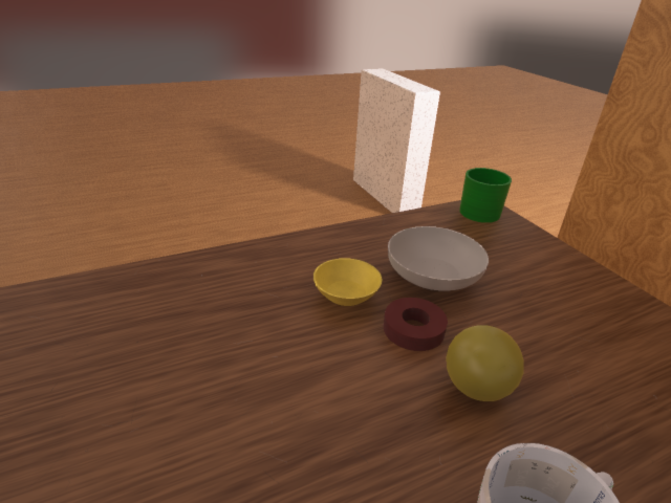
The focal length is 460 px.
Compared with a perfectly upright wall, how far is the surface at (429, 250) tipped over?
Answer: 60 degrees
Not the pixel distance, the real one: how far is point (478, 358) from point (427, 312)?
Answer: 12 cm
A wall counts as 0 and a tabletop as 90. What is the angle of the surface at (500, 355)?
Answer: 56 degrees
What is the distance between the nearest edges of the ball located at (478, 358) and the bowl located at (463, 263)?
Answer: 10 cm
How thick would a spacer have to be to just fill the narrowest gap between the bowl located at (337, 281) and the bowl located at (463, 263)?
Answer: 2 cm
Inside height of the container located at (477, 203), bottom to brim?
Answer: 6 cm
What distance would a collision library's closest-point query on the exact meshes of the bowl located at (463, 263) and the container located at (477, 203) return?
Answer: 12 cm
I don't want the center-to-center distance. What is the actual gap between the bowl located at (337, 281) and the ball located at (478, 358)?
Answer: 12 cm
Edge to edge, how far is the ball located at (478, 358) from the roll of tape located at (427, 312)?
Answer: 3 cm
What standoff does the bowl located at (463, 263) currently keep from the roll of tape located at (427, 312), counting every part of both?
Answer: 2 cm
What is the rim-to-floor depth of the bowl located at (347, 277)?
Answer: 2 cm
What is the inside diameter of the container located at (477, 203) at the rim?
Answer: 7 cm
